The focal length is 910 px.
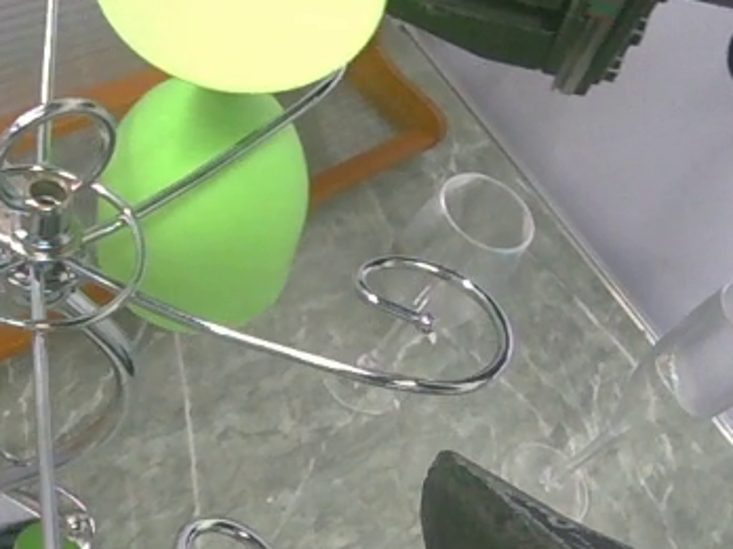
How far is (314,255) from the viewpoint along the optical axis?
2.350 ft

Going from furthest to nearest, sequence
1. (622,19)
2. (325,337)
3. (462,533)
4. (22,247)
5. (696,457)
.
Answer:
(696,457) > (325,337) > (622,19) > (22,247) > (462,533)

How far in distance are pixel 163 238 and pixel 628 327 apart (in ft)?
1.90

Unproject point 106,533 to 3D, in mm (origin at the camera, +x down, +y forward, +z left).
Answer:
(153, 511, 153)

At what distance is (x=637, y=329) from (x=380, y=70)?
12.36 inches

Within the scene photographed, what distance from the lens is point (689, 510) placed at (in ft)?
2.33

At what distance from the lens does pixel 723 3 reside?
0.26 m

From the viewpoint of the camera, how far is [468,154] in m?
0.87

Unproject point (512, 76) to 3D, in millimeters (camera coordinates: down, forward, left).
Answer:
(-187, 928, -133)

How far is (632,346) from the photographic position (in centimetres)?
79.6

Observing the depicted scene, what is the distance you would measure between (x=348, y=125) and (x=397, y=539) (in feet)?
1.27

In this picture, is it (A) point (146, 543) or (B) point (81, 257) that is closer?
(B) point (81, 257)

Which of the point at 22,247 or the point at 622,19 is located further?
the point at 622,19

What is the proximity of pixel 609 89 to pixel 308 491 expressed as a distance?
468 millimetres

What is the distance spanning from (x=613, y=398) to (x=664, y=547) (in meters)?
0.12

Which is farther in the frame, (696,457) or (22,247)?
(696,457)

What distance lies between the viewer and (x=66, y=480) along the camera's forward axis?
52.2 centimetres

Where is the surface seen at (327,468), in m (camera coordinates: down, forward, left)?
(0.129, 0.604, 0.027)

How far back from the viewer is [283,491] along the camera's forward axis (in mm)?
578

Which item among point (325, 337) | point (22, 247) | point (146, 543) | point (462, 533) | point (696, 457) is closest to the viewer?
point (462, 533)

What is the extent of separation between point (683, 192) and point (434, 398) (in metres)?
0.30

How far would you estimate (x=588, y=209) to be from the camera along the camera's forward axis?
897 millimetres

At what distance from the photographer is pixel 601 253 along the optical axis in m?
0.90
